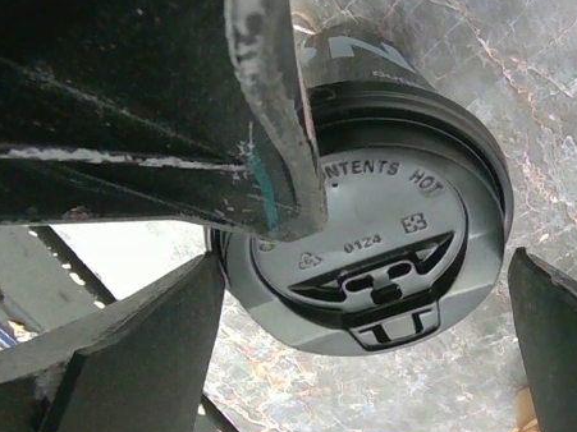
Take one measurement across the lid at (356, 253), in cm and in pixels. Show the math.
Physical size ≈ 8.6 cm
Edges: (292, 345), (460, 106)
Size in pixels = √((460 - 292)² + (345 - 106)²) = 292 px
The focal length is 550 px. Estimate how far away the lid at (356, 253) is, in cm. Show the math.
Depth = focal length · physical size / size in pixels = 550 · 8.6 / 292 = 16.2 cm
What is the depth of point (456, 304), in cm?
16.6
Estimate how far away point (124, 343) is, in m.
0.089
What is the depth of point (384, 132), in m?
0.134
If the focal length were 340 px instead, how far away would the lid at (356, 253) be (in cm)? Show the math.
Depth = focal length · physical size / size in pixels = 340 · 8.6 / 292 = 10.0 cm
